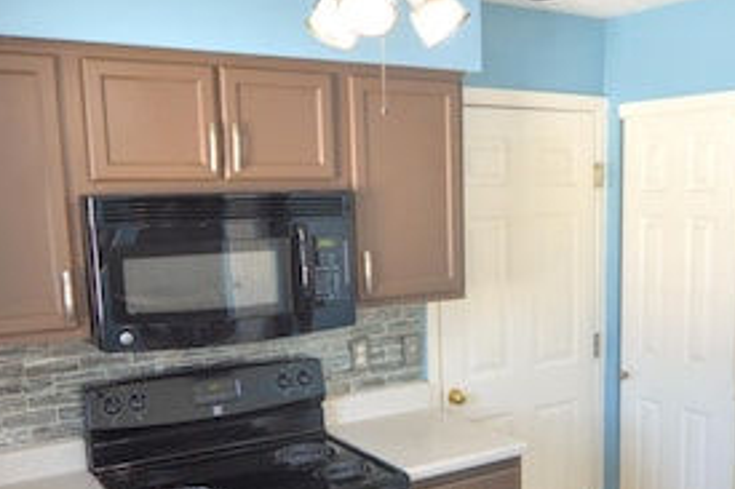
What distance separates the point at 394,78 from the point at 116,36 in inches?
30.8

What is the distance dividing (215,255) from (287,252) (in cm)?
20

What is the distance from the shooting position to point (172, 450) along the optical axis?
257 cm

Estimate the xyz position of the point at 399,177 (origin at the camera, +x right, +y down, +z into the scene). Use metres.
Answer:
(0.11, -0.20, 2.74)

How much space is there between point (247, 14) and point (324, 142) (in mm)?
392

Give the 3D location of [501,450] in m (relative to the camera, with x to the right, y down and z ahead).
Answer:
(0.41, 0.64, 2.63)

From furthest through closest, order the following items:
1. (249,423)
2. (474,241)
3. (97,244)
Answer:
(474,241) > (249,423) > (97,244)

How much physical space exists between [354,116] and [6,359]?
1157 mm

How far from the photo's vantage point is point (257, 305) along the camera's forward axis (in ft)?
8.19

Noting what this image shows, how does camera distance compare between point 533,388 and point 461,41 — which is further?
point 533,388

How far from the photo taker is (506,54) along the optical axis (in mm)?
3307

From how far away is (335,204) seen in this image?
258cm

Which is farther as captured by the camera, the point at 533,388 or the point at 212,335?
the point at 533,388

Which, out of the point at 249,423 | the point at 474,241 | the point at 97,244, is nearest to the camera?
the point at 97,244

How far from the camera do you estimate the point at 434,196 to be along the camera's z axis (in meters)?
2.80

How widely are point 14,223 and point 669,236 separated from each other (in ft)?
7.32

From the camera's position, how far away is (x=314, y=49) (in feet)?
8.39

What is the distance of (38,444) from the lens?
2.50m

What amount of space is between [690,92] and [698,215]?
444 mm

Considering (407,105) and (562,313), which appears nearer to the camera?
(407,105)

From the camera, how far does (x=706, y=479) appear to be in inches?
124

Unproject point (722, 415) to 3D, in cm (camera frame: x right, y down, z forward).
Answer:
(133, 63, 308)

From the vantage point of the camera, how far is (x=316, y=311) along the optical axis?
255 centimetres
